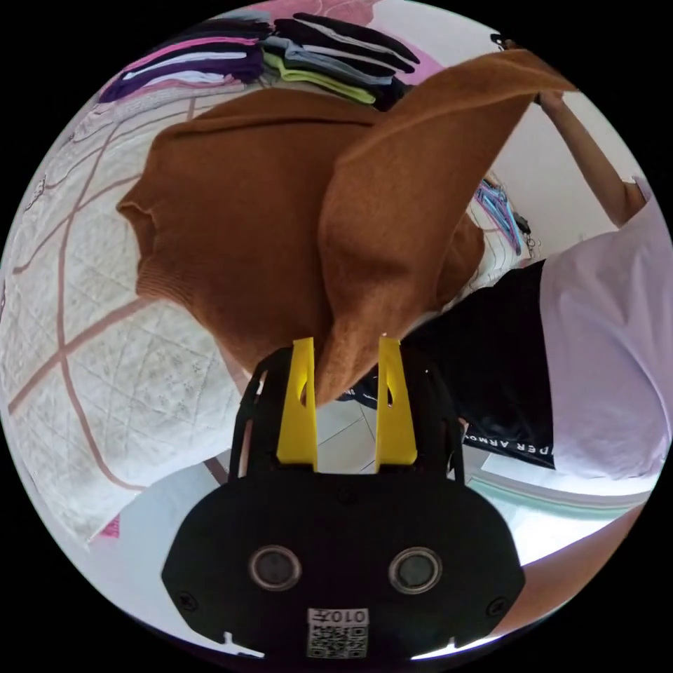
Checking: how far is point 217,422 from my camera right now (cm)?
19 cm
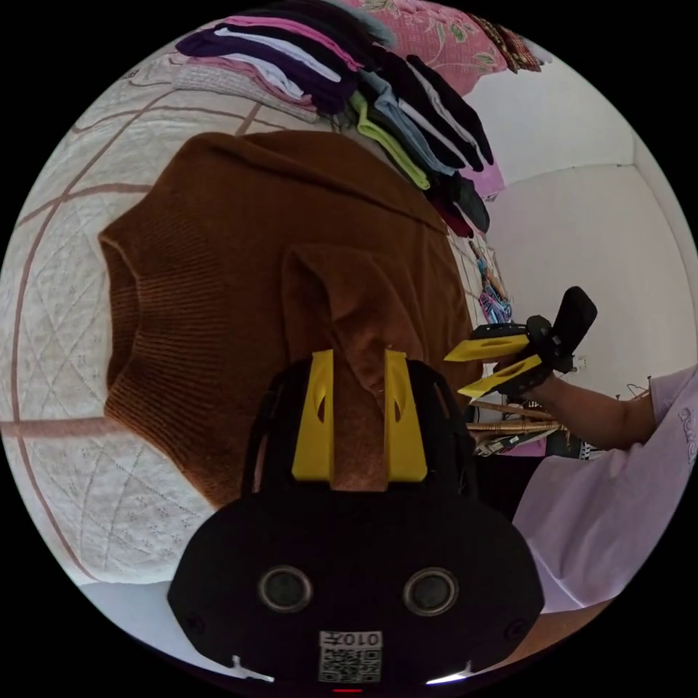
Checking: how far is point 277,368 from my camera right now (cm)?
18 cm
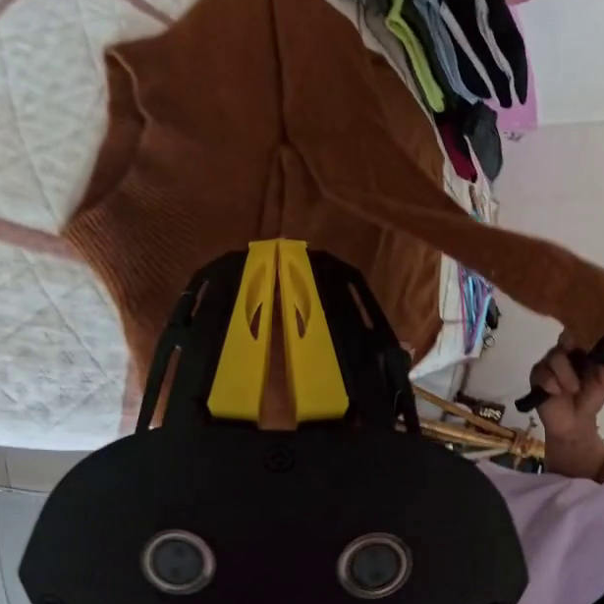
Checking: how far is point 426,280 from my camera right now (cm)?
66 cm
